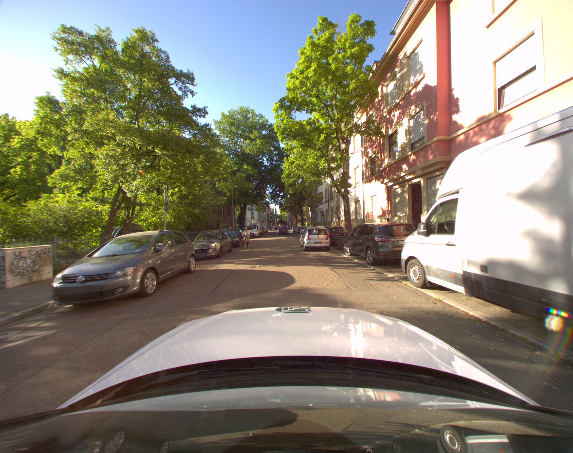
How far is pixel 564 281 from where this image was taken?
8.12ft

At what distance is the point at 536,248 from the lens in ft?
8.94

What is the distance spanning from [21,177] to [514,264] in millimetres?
34903

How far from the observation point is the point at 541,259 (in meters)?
2.66

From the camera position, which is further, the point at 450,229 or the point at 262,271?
the point at 262,271

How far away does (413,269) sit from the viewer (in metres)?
5.41

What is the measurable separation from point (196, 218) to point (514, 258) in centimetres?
1837

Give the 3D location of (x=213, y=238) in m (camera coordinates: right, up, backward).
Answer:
(-4.16, -0.72, -11.61)

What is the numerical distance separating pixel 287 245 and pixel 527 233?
1440 cm

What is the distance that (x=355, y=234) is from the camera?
10.2m

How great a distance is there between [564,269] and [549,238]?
0.36 meters

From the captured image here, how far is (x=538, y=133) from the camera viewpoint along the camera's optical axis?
2664 mm

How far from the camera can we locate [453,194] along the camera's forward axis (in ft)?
13.6

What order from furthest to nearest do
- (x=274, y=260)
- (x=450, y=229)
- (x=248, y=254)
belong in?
1. (x=248, y=254)
2. (x=274, y=260)
3. (x=450, y=229)

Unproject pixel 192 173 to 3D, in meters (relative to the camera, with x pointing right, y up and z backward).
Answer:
(-4.23, 2.19, -9.27)

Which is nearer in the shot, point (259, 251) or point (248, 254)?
point (248, 254)

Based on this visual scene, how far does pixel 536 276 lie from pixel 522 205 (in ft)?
2.99

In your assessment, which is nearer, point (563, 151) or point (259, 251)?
point (563, 151)

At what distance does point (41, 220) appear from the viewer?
30.3ft

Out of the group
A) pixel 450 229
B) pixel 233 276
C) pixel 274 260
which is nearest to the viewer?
pixel 450 229

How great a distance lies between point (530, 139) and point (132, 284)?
7.09 metres

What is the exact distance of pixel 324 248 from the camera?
14733 millimetres

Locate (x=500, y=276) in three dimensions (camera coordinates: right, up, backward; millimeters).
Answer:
(3112, -753, -3184)
